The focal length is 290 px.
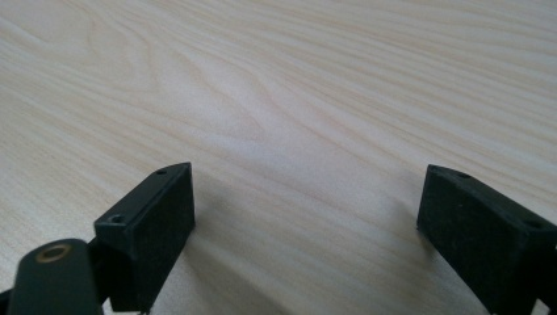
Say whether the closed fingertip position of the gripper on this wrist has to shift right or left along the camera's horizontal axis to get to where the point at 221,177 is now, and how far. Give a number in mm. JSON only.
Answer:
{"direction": "left", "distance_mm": 31}

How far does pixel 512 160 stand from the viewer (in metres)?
0.113

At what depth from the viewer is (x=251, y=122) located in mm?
122

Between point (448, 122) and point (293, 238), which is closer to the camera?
point (293, 238)

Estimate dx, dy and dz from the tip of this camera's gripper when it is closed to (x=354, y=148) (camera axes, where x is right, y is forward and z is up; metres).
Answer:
(0.022, 0.004, 0.010)

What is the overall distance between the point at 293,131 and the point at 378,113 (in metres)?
0.039

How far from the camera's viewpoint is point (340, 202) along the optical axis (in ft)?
0.345

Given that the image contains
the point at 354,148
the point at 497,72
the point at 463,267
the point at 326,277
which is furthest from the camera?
the point at 497,72

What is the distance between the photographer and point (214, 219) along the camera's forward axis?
102mm

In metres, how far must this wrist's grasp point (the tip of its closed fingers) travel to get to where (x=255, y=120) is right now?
0.031

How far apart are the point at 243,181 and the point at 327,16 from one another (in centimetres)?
10.8

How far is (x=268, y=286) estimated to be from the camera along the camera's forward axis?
0.091 m

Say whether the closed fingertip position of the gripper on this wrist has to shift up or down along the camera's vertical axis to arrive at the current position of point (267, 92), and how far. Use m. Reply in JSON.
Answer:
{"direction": "up", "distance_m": 0.036}

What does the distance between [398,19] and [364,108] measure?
0.069 meters

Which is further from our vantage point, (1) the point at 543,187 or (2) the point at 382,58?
(2) the point at 382,58

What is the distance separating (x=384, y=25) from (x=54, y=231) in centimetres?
17.6

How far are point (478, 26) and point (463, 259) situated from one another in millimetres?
142

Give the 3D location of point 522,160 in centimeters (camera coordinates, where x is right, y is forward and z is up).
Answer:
(9.8, 11.3, -0.1)

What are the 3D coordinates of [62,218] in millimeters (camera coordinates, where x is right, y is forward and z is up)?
(-78, 102, -22)

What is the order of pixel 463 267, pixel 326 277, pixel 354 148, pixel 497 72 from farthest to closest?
pixel 497 72
pixel 354 148
pixel 326 277
pixel 463 267

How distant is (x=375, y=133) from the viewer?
120 mm

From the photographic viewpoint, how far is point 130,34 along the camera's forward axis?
150 millimetres

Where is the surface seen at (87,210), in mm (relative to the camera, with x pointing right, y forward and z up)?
(-70, 103, -19)

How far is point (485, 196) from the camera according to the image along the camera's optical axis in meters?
0.066

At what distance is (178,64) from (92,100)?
1.64 inches

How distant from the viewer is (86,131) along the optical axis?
120mm

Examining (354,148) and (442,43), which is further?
(442,43)
